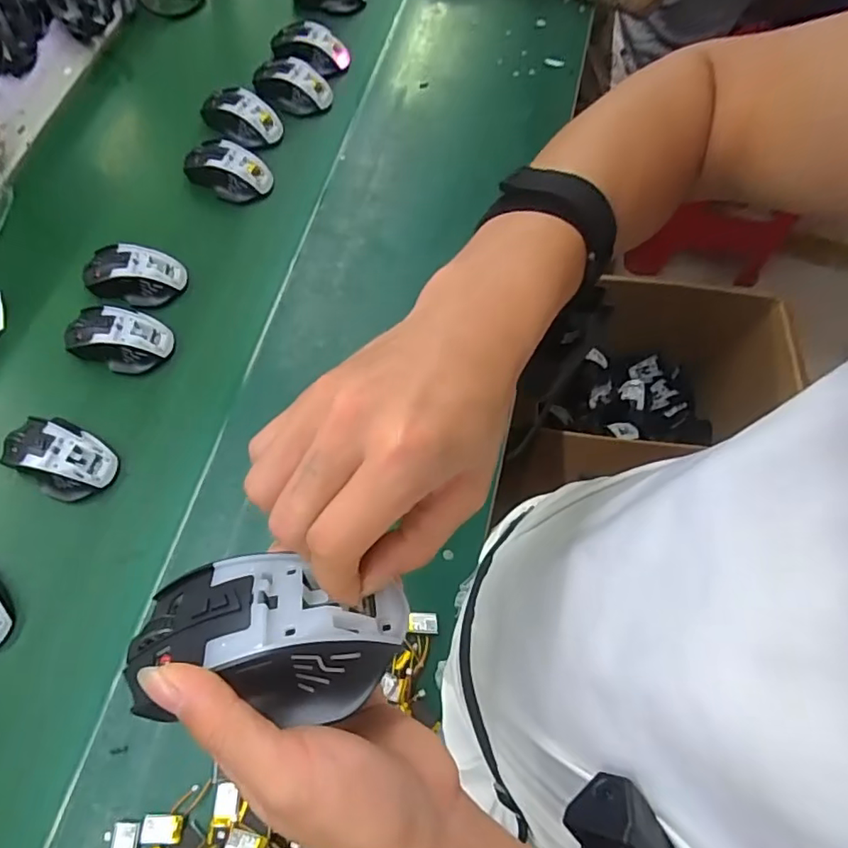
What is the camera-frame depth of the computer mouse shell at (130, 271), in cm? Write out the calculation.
Opposite edges: (86, 264), (187, 289)
Physical size parallel to the image plane ≈ 12.3 cm
Apparent size = sqrt((187 - 86)^2 + (289 - 264)^2) = 104 px
Focal length ≈ 560 px
Depth = focal length * physical size / apparent size = 560 * 12.3 / 104 = 66.2 cm
